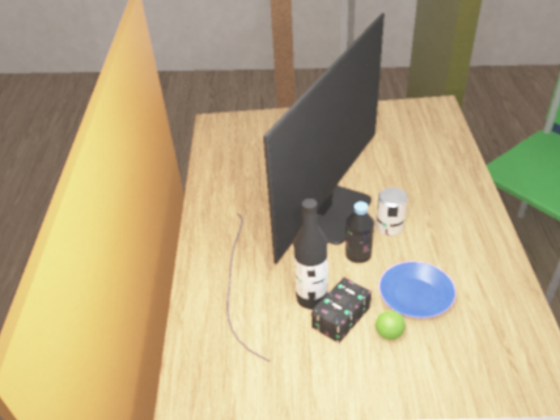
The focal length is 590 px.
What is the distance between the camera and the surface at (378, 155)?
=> It's roughly 1.83 m from the lens.
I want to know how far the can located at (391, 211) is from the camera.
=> It's 1.50 m away.
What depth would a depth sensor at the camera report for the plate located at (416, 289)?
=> About 1.41 m from the camera.
